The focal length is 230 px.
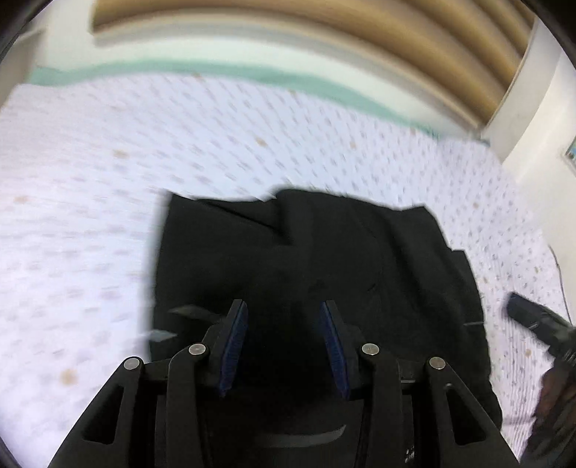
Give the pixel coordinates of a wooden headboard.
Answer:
(339,22)

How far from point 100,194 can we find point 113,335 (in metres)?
0.177

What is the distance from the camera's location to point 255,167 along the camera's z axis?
1.040ft

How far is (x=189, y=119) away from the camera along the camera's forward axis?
1.075ft

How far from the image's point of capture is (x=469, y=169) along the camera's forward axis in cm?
45.4

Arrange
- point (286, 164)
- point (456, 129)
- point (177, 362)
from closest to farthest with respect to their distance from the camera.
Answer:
point (177, 362) → point (286, 164) → point (456, 129)

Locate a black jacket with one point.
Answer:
[327, 245]

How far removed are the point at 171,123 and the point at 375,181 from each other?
1.241 ft

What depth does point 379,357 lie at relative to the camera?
2.68 inches

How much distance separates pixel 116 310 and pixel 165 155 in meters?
0.218

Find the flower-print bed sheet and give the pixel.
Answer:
(88, 215)

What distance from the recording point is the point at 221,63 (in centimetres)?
43.2

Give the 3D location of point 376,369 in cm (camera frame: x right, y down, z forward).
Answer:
(3.0, 4.5, 6.3)

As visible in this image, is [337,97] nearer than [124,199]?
No

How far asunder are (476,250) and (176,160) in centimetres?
60.3

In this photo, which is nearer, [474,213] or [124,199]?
[124,199]

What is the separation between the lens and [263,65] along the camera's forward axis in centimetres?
46.7

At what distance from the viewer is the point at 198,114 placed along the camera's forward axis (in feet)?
1.118

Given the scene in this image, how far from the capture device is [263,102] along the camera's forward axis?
0.411 m

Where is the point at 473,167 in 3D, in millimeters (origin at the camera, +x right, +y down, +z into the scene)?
(506, -188, 449)
